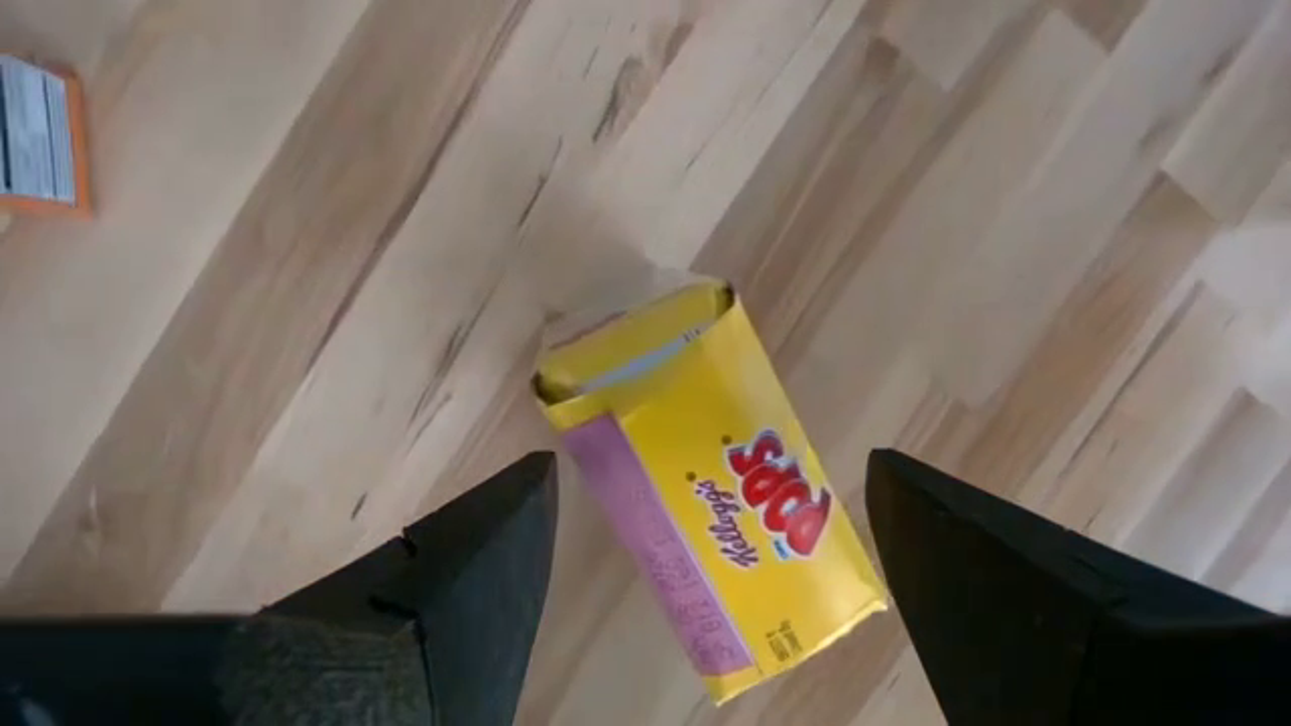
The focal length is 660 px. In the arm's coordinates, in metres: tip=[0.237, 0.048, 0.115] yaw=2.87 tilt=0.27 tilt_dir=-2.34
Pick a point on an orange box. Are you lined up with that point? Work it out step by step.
Orange box: pixel (43, 91)
Going straight down, the gripper lands at: (708, 458)
Gap right in the picture ≈ -0.170 m
Gap up in the picture ≈ 0.085 m
Picture right, in the arm's axes = (cos(yaw), sin(yaw)) = (cos(2.87), sin(2.87)) = (-0.963, 0.268)
Picture up, in the arm's axes = (-sin(yaw), cos(yaw)) = (-0.268, -0.963)
Move = gap right × picture right + gap up × picture up = -0.170 × (-0.963, 0.268) + 0.085 × (-0.268, -0.963) = (0.141, -0.127) m
New position = tip + move = (0.237, 0.048) + (0.141, -0.127) = (0.378, -0.079) m
Length of the move = √(0.141² + (-0.127)²) = 0.190 m
Lined up (within 0.02 m)? 0.190 ≥ 0.02, so no
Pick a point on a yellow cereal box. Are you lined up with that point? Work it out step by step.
Yellow cereal box: pixel (660, 394)
Going straight down, the gripper lands at: (708, 458)
Gap right in the picture ≈ -0.009 m
Gap up in the picture ≈ 0.012 m
Picture right, in the arm's axes = (cos(yaw), sin(yaw)) = (cos(2.87), sin(2.87)) = (-0.963, 0.268)
Picture up, in the arm's axes = (-sin(yaw), cos(yaw)) = (-0.268, -0.963)
Move = gap right × picture right + gap up × picture up = -0.009 × (-0.963, 0.268) + 0.012 × (-0.268, -0.963) = (0.005, -0.014) m
New position = tip + move = (0.237, 0.048) + (0.005, -0.014) = (0.242, 0.034) m
Length of the move = √(0.005² + (-0.014)²) = 0.015 m
Lined up (within 0.02 m)? 0.015 < 0.02, so yes
